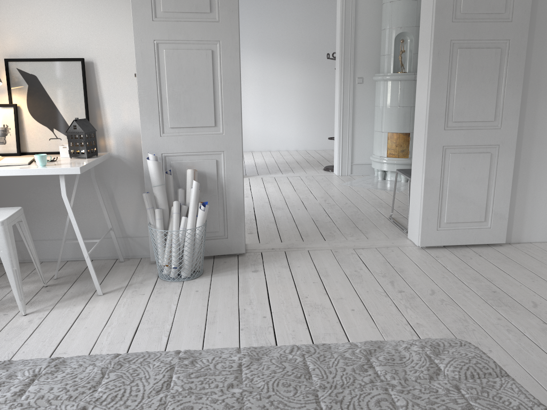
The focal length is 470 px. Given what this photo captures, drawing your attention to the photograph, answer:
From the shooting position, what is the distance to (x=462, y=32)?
3.19 metres

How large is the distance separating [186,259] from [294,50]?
6689 millimetres

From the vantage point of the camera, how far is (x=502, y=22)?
3.20 metres

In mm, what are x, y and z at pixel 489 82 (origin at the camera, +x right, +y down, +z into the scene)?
(1499, -839, 3287)

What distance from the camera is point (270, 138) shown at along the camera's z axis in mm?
9126

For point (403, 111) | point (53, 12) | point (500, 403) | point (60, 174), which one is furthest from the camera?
point (403, 111)

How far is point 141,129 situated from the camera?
3.08 metres

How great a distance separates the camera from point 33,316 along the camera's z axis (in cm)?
257

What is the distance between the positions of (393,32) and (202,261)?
4.05 m

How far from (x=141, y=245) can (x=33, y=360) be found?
2.35m

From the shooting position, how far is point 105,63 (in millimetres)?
3120

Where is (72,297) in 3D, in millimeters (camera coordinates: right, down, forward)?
(-1187, 555, 2803)

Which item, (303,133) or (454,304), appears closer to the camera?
(454,304)

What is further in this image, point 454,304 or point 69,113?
point 69,113

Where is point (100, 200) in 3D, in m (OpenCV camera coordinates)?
(-1.19, -0.02, 3.25)

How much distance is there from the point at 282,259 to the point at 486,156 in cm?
165

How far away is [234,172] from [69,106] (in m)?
1.16

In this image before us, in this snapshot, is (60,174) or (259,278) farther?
(259,278)

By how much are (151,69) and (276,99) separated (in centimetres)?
610

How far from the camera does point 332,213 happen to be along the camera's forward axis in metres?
4.57

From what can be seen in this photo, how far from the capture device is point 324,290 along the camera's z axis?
2.85 m

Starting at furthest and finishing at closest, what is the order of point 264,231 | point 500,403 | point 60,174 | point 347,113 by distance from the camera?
point 347,113, point 264,231, point 60,174, point 500,403

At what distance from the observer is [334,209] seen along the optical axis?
15.6 feet
